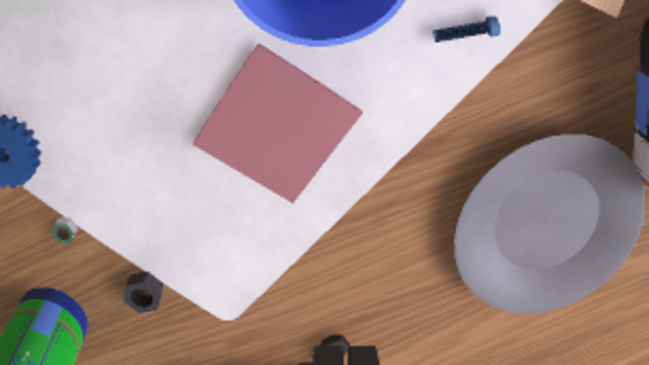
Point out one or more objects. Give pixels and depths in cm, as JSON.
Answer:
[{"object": "plate", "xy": [550, 223], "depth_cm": 39.0}, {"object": "bolt", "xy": [469, 30], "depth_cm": 32.0}, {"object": "tile", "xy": [276, 124], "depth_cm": 34.6}, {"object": "nut", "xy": [138, 298], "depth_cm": 40.3}]

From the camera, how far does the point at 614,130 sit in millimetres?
363

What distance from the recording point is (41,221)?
14.87 inches

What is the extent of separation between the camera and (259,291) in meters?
0.411

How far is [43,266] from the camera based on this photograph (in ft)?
1.296

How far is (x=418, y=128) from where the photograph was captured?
1.172 ft

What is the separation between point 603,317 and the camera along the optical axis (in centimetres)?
44.1

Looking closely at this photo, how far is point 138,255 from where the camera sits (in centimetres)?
39.3

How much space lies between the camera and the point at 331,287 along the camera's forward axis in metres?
0.412
